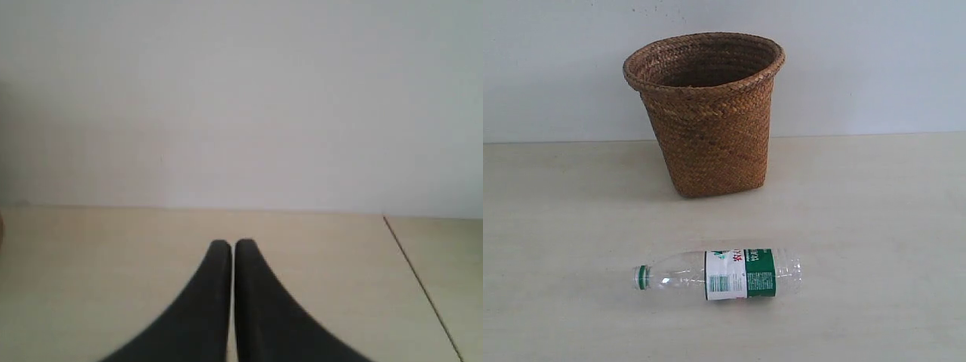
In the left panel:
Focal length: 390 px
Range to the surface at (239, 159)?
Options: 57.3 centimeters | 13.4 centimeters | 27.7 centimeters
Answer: 57.3 centimeters
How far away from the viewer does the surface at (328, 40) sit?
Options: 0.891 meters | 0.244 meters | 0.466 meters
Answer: 0.466 meters
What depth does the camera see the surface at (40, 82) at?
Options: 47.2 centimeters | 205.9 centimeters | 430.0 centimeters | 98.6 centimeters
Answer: 47.2 centimeters
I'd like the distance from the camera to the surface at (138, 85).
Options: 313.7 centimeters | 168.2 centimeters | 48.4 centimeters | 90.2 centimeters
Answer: 48.4 centimeters
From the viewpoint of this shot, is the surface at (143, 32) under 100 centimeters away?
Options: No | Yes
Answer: Yes
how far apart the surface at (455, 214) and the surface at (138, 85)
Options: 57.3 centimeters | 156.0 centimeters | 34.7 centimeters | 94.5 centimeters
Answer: 57.3 centimeters
